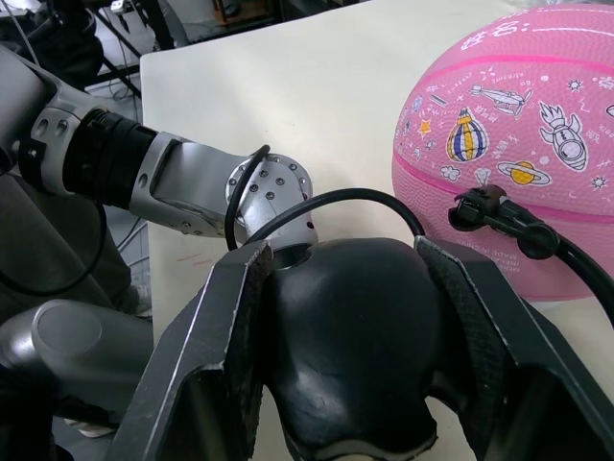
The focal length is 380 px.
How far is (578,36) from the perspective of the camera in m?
0.173

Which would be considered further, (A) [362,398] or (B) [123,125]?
(B) [123,125]

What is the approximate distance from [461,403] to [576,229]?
14.5 centimetres

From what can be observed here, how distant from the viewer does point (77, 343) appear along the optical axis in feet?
1.184

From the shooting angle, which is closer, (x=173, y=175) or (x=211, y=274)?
(x=211, y=274)

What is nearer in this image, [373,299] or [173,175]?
[373,299]

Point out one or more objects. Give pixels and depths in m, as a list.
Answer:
- handle [350,337]: 0.068 m

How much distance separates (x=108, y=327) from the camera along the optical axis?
1.271ft

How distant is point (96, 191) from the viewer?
9.41 inches

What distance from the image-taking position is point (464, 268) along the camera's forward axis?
0.074m

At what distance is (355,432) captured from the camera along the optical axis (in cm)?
6.0

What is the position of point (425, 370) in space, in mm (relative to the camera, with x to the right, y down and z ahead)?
(21, 25, 66)

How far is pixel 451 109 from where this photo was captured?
19.5cm

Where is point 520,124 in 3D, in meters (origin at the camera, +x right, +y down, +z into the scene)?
(0.098, -0.047, 0.171)

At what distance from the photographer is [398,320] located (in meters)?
0.070

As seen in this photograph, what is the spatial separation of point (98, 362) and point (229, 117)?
326mm

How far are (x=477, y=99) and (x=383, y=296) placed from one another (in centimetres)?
15.2

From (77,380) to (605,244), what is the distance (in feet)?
1.399
